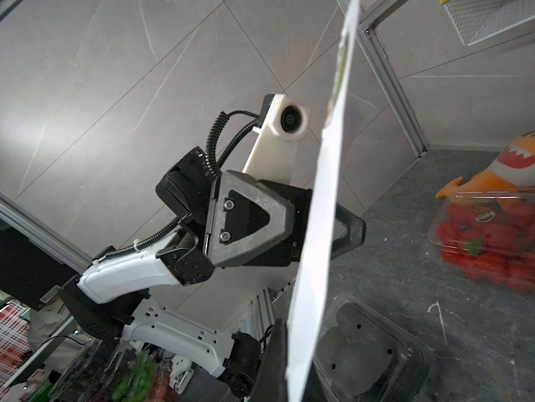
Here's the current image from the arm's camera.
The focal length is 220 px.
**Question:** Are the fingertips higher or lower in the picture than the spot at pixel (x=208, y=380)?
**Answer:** higher

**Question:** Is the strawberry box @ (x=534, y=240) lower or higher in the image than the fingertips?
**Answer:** higher

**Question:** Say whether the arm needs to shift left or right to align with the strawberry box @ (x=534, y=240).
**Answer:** right

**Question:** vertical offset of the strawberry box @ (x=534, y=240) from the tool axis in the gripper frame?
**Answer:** down 10.4cm

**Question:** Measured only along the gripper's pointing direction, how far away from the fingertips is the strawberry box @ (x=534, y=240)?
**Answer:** 20.7cm

